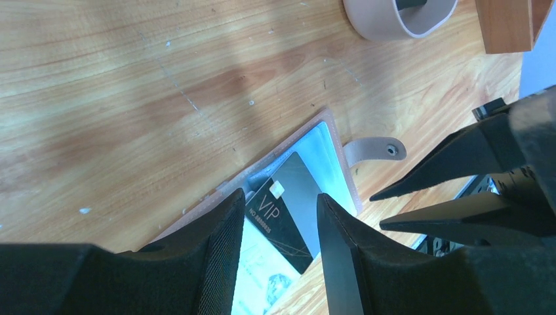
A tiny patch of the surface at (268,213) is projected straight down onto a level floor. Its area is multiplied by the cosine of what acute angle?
1 degree.

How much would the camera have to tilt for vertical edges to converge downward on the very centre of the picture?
39 degrees.

